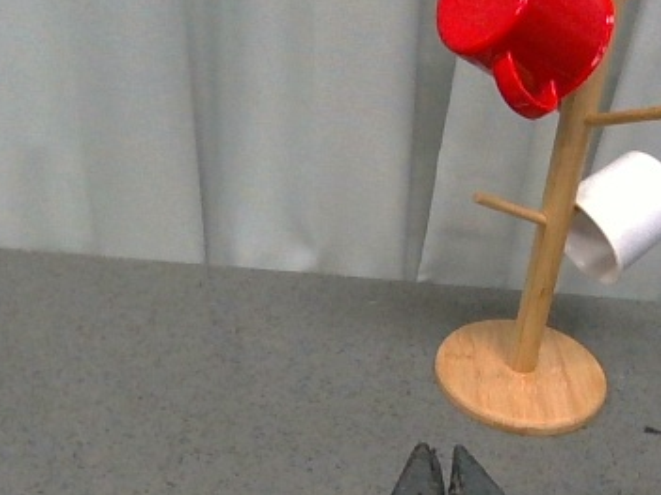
Question: How much distance separates the camera from the spot at pixel (577, 296)? (in cm) Answer in a sentence.
Answer: I'd estimate 68.8 cm.

Question: How much distance separates the camera from the spot at pixel (341, 121)? (in cm) Answer in a sentence.
Answer: I'd estimate 63.4 cm.

Question: How much distance separates the camera from the spot at pixel (656, 89)? (in cm) Answer in a sentence.
Answer: I'd estimate 58.6 cm.

Question: How much distance separates the camera from the spot at pixel (415, 130)? (in cm) Answer in a sentence.
Answer: I'd estimate 64.3 cm.

Question: How much distance separates the camera from the spot at pixel (650, 181)? (in cm) Answer in a sentence.
Answer: I'd estimate 49.7 cm.

